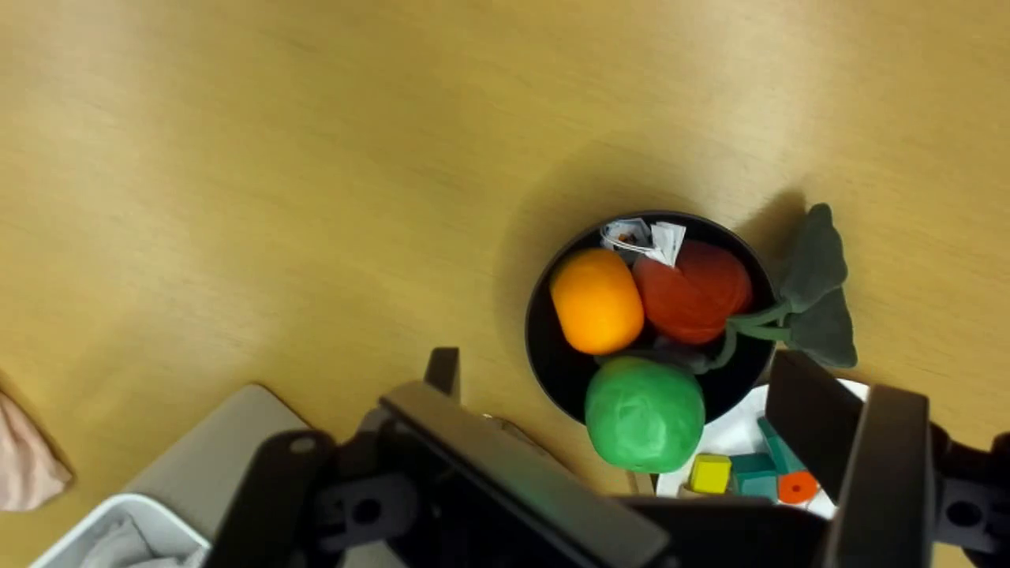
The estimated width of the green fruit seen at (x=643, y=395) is 73 mm.
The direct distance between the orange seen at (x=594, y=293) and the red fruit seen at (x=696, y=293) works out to 65 mm.
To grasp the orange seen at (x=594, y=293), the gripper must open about 55 mm.
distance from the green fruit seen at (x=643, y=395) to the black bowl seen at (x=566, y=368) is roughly 94 mm
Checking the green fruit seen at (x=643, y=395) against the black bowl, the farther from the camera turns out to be the black bowl.
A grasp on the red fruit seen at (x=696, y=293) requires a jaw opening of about 69 mm.
